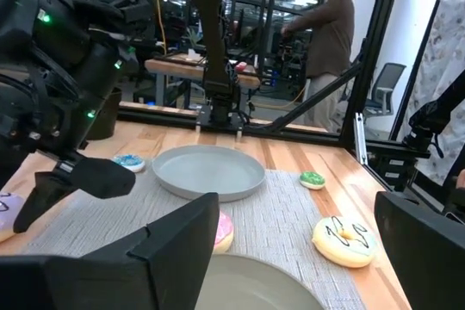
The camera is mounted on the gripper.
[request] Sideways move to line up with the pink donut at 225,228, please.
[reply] 7.0 centimetres to the left
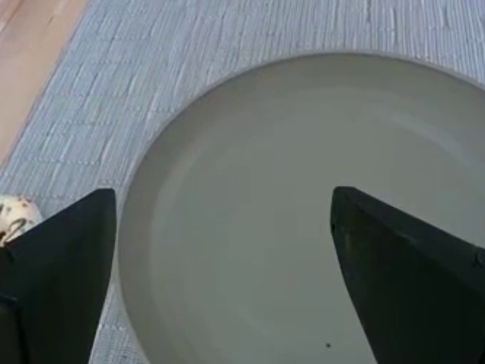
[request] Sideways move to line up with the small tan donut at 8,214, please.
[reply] 10.8 centimetres to the left
